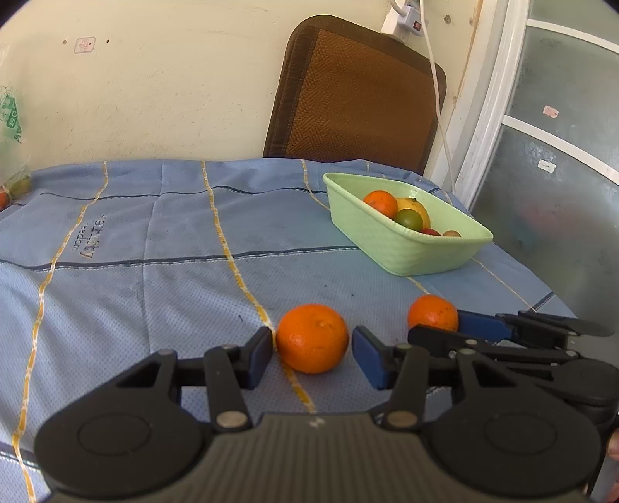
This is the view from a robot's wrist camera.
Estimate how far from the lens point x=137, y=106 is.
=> 31.1 cm
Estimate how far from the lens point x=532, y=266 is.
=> 48.2 cm
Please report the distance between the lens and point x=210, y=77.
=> 33.7 cm
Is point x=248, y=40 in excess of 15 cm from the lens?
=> yes
